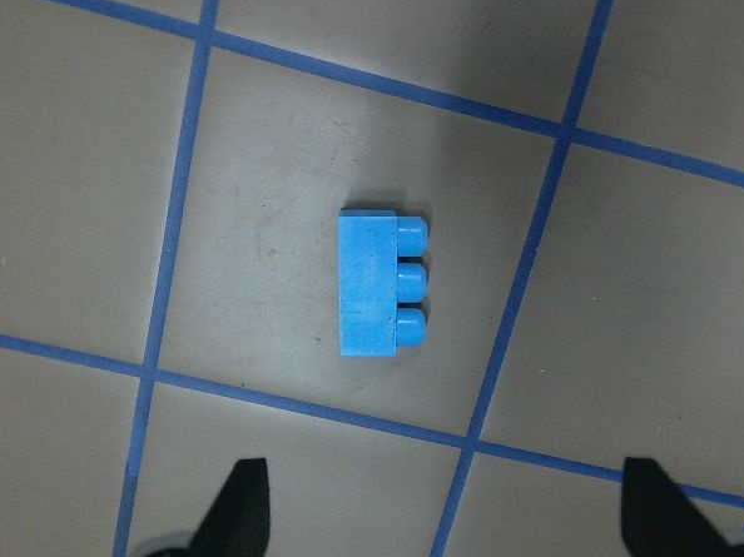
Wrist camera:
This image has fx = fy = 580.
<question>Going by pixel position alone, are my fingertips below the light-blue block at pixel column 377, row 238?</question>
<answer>yes</answer>
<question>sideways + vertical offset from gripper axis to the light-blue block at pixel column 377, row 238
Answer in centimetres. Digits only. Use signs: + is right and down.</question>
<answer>(-3.1, -4.7)</answer>
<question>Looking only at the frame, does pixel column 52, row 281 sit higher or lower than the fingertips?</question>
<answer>higher</answer>
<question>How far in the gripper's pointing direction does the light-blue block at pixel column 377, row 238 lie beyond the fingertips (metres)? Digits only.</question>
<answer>0.211</answer>
